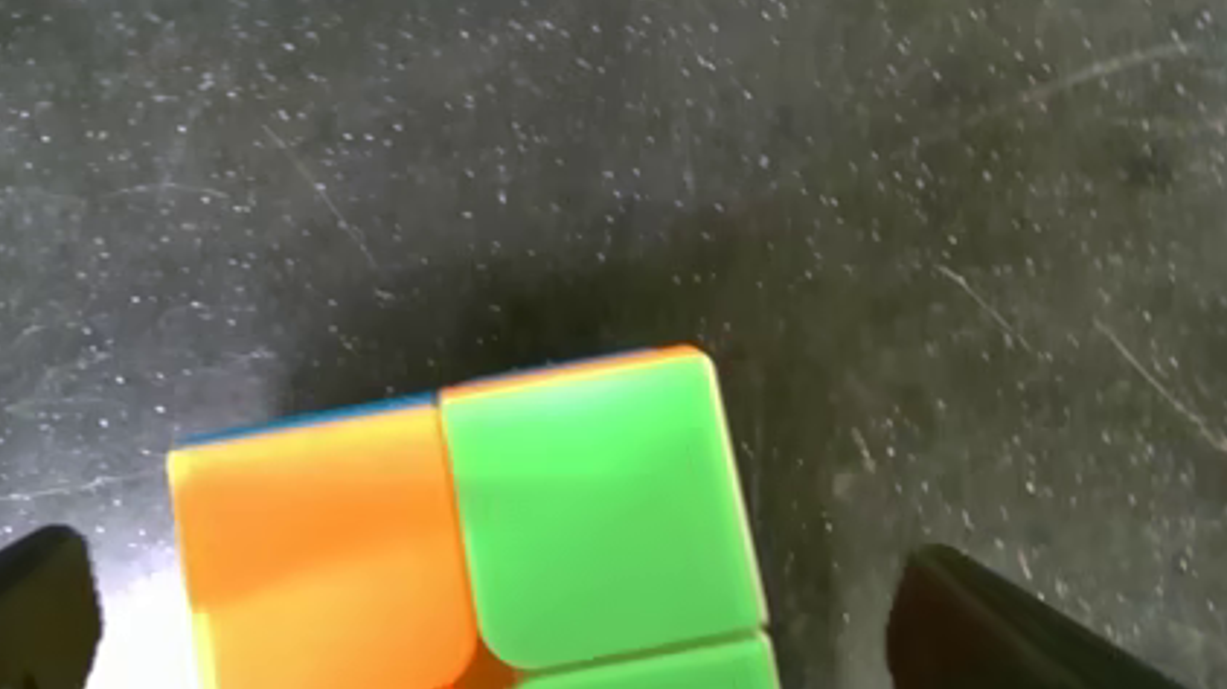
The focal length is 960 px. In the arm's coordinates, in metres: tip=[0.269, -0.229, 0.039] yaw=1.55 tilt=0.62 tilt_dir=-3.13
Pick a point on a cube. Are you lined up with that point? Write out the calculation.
Cube: at (475, 574)
Going straight down, the gripper lands at: (498, 554)
Offset right in the picture ≈ -0.002 m
Offset up in the picture ≈ 0.002 m
Picture right, in the arm's axes = (cos(yaw), sin(yaw)) = (cos(1.55), sin(1.55)) = (0.021, 1.000)
Picture up, in the arm's axes = (-sin(yaw), cos(yaw)) = (-1.000, 0.021)
Move = offset right · picture right + offset up · picture up = -0.002 · (0.021, 1.000) + 0.002 · (-1.000, 0.021) = (-0.002, -0.002) m
Goal = tip + move = (0.269, -0.229) + (-0.002, -0.002) = (0.267, -0.231) m
Length of the move = √((-0.002)² + (-0.002)²) = 0.003 m
Lined up (within 0.02 m)? 0.003 < 0.02, so yes
